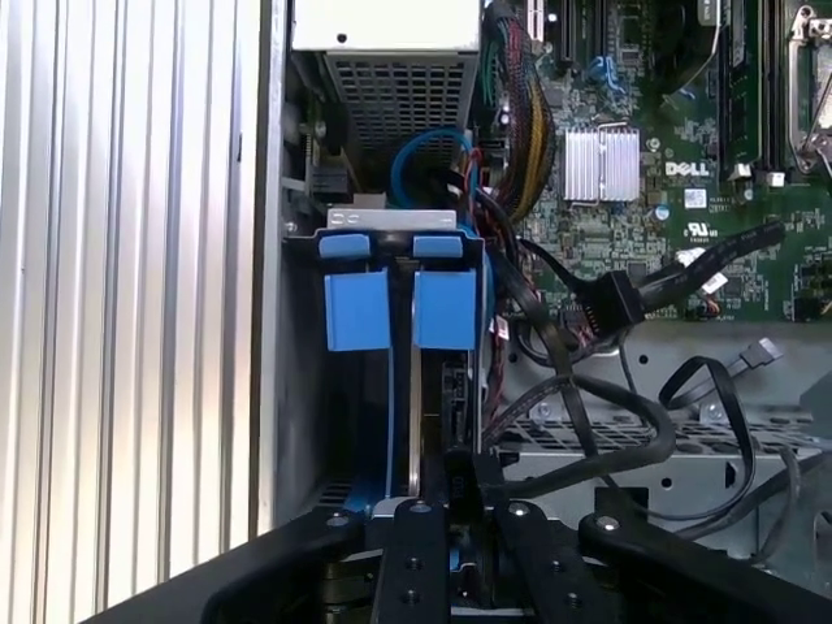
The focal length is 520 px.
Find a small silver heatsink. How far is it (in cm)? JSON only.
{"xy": [602, 156], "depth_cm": 30.1}
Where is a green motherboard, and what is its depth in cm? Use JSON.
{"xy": [692, 204], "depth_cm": 30.7}
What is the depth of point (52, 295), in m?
0.335
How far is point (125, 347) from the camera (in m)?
0.333
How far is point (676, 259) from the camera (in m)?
0.304
